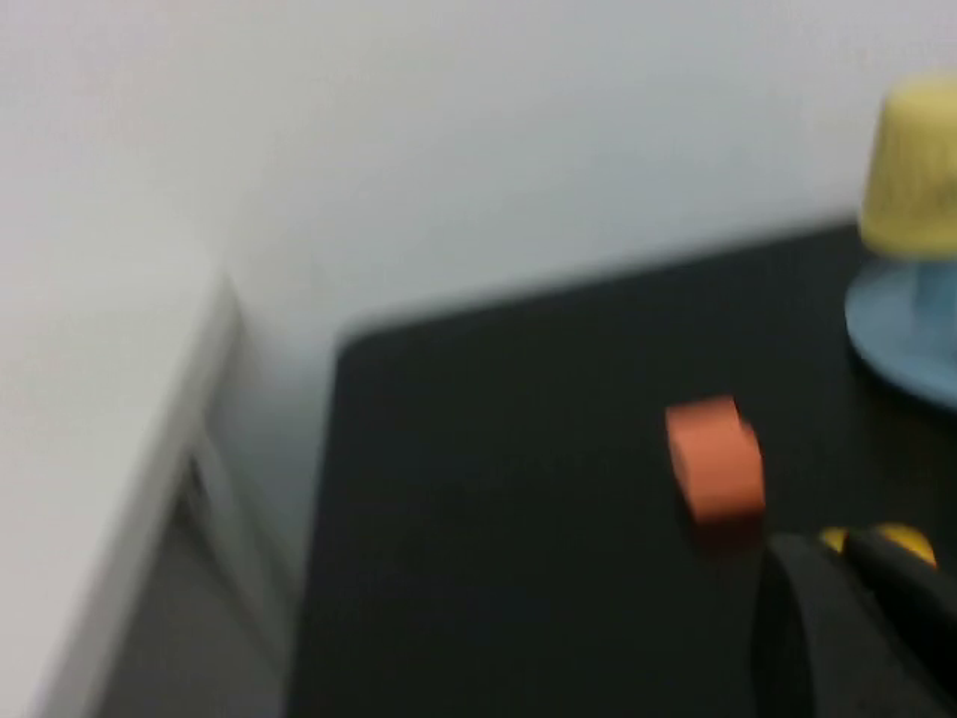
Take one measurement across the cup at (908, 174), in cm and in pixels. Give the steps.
Real size: about 9.5 cm
Edges: (908, 81), (908, 258)
Size in the image = 258 - 81 = 177 px
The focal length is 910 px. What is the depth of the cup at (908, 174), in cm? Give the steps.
Distance = focal length * real size / size in the image = 910 * 9.5 / 177 = 48.8 cm
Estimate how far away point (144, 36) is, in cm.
61.7
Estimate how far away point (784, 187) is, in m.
0.703
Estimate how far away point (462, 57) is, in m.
0.635
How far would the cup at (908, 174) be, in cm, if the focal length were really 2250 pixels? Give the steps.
Distance = focal length * real size / size in the image = 2250 * 9.5 / 177 = 120.8 cm
